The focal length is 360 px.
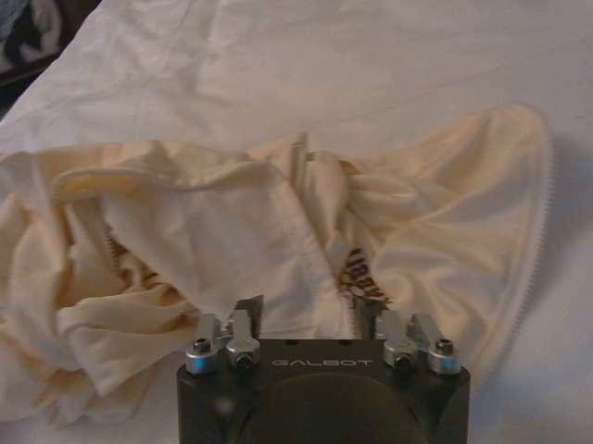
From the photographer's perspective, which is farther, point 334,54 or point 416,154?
point 334,54

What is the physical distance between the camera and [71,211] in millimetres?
270

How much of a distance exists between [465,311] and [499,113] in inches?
6.42

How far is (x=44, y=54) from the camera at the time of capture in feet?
8.53

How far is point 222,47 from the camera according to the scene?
67.0 cm

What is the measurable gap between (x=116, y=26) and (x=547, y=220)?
1.20m

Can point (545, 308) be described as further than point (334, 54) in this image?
No

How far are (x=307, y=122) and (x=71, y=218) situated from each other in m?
0.28

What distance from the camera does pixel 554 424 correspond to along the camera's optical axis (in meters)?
0.20

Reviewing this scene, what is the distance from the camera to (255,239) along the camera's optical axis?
0.902ft

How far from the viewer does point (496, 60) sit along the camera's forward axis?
398 millimetres

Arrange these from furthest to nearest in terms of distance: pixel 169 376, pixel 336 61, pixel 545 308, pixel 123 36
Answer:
pixel 123 36, pixel 336 61, pixel 169 376, pixel 545 308

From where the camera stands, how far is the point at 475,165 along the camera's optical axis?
28.3 cm

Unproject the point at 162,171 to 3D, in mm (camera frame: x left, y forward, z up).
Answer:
(102, 286, 41)

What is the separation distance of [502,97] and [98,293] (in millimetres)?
399

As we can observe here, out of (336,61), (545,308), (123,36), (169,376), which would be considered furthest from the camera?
(123,36)

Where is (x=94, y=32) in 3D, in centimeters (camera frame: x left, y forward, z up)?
(58.9, 107.6, 57.4)

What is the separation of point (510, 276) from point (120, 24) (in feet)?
3.96

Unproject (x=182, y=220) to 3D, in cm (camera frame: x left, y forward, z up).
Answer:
(8.3, 27.5, 0.3)

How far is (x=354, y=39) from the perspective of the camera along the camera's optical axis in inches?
21.01

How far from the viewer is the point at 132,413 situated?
0.27m
